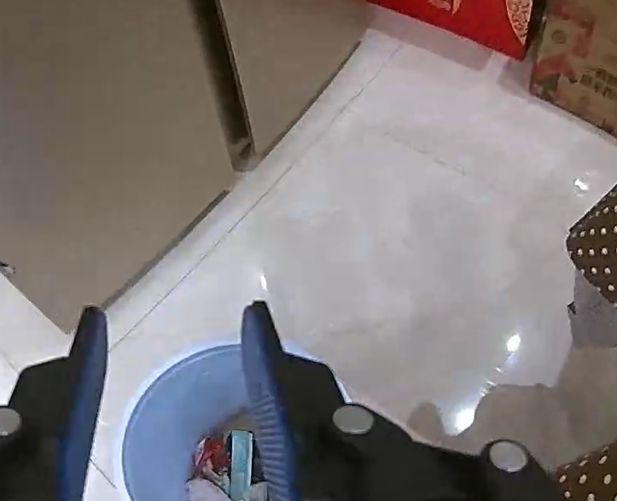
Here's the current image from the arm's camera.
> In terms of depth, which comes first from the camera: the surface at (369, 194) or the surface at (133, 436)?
surface at (133, 436)
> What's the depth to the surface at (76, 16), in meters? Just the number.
0.493
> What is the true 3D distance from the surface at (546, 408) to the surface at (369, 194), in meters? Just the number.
0.481
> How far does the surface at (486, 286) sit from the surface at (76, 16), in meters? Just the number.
0.718
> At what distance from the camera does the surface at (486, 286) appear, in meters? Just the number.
0.836
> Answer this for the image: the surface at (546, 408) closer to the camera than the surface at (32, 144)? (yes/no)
No.
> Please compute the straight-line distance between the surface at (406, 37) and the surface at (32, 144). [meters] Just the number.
0.906
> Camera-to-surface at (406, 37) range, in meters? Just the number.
1.148
